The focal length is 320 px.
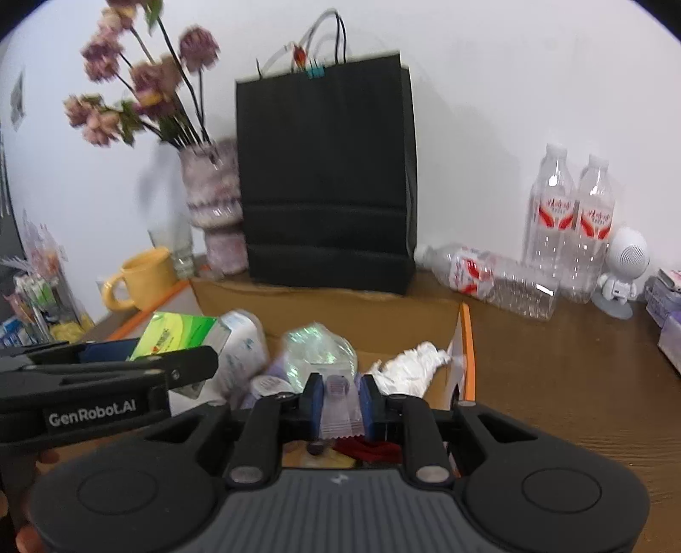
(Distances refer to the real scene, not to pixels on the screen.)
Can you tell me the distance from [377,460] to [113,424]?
0.171 metres

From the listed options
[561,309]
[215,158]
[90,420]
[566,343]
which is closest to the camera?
[90,420]

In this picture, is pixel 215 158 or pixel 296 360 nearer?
pixel 296 360

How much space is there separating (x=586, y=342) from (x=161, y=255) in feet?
2.187

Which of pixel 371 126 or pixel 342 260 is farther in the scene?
pixel 342 260

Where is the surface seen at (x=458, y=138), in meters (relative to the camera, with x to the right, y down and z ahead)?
(0.173, -0.250, 0.398)

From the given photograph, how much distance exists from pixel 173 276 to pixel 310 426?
485mm

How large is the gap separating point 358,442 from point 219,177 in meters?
0.441

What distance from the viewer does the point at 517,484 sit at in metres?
0.048

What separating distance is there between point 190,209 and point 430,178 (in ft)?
1.328

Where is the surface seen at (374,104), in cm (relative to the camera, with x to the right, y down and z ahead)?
(3.9, -24.1, 32.0)

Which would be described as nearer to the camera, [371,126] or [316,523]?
[316,523]

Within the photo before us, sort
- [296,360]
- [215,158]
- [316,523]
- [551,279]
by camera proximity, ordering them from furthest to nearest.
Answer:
[215,158], [551,279], [296,360], [316,523]

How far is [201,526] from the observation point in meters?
0.039

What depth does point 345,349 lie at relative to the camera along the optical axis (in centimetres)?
27.2

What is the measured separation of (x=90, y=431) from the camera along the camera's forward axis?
7.9 cm

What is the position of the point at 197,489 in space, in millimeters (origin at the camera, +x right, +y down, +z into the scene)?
(-27, 34, 48)

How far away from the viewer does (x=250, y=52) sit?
1.367 feet

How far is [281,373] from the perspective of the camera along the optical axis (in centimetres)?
29.2

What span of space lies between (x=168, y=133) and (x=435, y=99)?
1.425ft

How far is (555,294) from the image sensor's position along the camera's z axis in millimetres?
336

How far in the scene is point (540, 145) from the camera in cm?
35.1

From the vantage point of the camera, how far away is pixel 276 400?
94 millimetres
